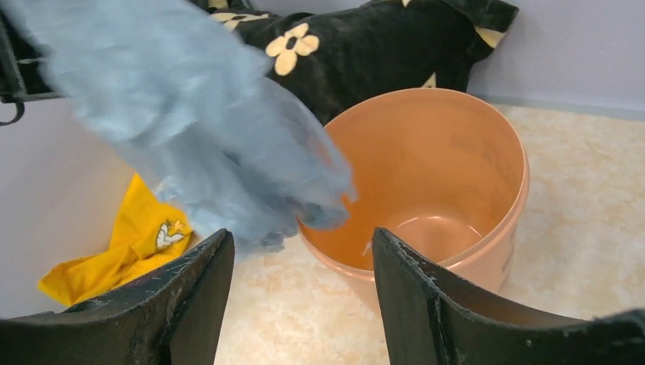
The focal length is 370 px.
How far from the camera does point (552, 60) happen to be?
2.046 feet

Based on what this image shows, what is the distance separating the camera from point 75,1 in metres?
0.208

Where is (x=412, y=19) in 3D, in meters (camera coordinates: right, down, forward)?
(0.146, -0.264, 0.595)

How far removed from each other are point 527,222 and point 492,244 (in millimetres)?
292

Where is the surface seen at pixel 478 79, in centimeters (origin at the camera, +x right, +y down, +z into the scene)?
(30.3, -20.1, 72.1)

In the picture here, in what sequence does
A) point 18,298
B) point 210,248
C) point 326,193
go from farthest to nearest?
point 18,298 > point 326,193 > point 210,248

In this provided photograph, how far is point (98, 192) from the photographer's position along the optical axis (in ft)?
2.513

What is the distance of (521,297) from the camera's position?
48.5 centimetres

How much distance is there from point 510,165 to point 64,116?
0.755m

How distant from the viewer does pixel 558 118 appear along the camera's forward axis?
0.632 metres

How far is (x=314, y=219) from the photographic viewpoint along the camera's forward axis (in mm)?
269

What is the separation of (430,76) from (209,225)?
47.2 cm

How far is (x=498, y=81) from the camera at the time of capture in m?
0.708

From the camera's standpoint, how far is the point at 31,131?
64.4cm

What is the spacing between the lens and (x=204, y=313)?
0.105 metres

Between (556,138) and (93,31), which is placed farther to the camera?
(556,138)

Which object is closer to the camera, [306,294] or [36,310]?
[306,294]

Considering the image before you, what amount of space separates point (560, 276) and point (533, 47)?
14.97 inches

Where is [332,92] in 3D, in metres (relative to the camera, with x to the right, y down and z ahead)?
(0.015, -0.148, 0.604)

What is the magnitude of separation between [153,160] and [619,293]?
538 mm

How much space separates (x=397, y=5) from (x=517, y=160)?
1.284 ft

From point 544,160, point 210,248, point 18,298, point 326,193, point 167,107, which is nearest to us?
point 210,248

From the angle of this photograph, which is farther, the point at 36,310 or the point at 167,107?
the point at 36,310
